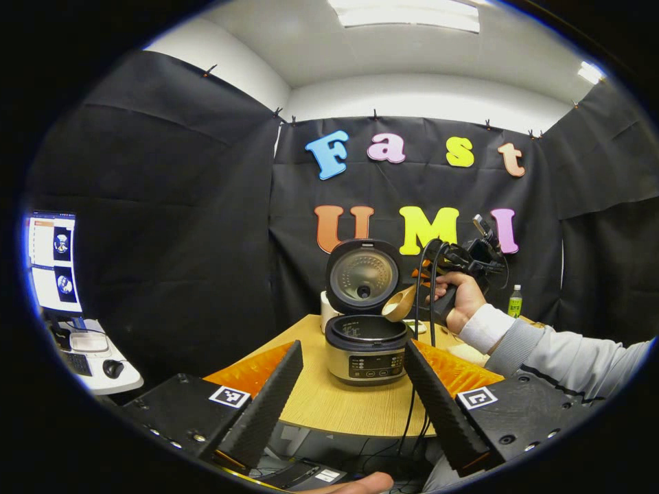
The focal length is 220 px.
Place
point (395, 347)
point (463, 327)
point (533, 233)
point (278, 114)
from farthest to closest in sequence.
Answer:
point (278, 114) > point (533, 233) > point (395, 347) > point (463, 327)

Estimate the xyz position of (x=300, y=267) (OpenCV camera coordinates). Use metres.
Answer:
(-0.154, 0.119, 1.133)

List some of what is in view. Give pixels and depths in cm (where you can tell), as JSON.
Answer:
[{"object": "computer screen", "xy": [53, 261]}, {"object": "open silver rice cooker", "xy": [367, 350], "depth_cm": 40.1}]

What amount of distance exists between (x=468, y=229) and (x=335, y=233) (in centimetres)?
73.3

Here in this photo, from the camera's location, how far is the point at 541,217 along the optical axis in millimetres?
834

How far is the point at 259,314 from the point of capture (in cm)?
109.7

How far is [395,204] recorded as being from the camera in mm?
1116

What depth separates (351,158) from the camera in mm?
1179

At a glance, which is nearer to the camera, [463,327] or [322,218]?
[463,327]

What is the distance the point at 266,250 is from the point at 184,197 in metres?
0.563

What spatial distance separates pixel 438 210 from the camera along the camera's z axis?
41.88 inches

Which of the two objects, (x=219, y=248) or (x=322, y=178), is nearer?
(x=219, y=248)

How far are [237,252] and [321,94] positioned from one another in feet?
4.694

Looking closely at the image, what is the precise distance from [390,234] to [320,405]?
0.952m

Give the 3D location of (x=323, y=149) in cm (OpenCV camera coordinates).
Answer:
(-5.3, -66.8, 121.3)

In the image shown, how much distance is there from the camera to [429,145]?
1.087 metres

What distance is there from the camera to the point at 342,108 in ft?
4.043

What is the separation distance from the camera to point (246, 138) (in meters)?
1.014
